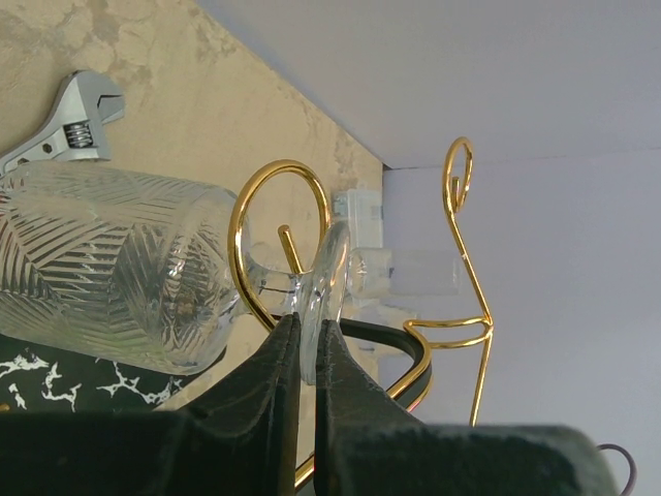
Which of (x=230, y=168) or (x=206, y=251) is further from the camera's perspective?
(x=230, y=168)

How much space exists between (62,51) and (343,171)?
523 millimetres

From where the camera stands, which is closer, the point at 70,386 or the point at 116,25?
the point at 70,386

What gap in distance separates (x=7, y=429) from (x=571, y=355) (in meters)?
0.988

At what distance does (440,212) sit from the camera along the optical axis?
1.010 metres

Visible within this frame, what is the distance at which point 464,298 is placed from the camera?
96.1cm

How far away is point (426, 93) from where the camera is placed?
665 mm

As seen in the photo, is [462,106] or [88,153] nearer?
[88,153]

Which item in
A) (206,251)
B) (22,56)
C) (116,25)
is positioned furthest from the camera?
(116,25)

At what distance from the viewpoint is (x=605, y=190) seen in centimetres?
87.4

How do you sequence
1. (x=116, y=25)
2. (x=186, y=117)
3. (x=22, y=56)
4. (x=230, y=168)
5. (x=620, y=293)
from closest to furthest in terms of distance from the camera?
(x=22, y=56), (x=116, y=25), (x=186, y=117), (x=230, y=168), (x=620, y=293)

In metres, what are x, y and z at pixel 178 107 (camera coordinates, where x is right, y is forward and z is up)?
(-0.151, 0.441, 0.139)

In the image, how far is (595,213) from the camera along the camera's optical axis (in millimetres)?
876

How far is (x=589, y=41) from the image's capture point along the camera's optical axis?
1.678 ft

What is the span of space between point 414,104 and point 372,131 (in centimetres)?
13.7

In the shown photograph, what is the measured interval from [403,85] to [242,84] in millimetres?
238

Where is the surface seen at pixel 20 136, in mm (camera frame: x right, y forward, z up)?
(-214, 306, 77)

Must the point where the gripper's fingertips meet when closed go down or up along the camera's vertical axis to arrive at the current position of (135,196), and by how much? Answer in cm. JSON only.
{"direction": "up", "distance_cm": 4.2}

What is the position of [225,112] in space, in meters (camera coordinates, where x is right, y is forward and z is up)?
(-0.120, 0.507, 0.155)

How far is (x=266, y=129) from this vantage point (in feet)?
1.914

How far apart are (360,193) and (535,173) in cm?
42.0

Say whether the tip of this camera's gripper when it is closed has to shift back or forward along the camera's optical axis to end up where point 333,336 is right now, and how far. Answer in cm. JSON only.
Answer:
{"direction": "back", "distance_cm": 2.8}

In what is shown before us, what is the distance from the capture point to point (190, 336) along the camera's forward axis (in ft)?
0.449

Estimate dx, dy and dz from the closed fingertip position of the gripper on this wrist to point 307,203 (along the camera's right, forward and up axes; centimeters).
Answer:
(-2.9, 53.0, 9.4)

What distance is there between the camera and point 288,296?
14.6 cm

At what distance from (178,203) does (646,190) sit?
969 mm

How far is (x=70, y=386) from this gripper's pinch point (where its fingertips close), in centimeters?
25.5
